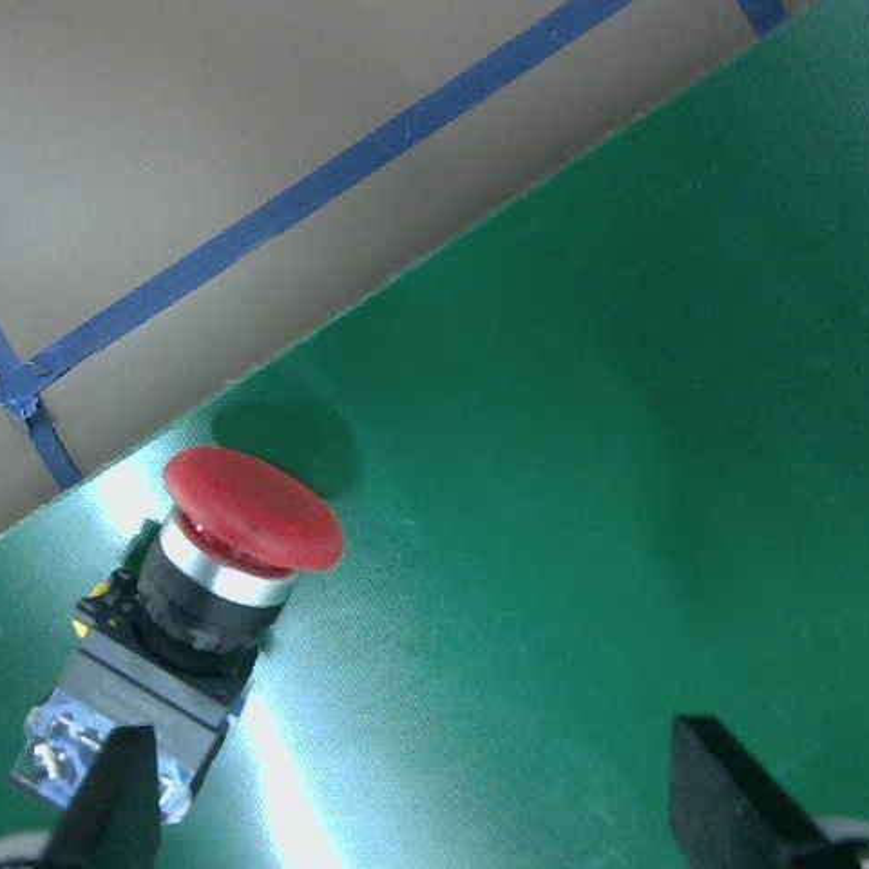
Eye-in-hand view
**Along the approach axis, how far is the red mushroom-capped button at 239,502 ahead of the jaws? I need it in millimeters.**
Around 9 mm to go.

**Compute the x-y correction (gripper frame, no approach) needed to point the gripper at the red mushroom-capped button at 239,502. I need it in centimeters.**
Move the gripper 3.3 cm left and 4.4 cm up.

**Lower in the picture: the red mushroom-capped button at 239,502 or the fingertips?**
In the picture, the fingertips appear lower than the red mushroom-capped button at 239,502.

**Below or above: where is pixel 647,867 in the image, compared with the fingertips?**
Pixel 647,867 appears below the fingertips in the image.

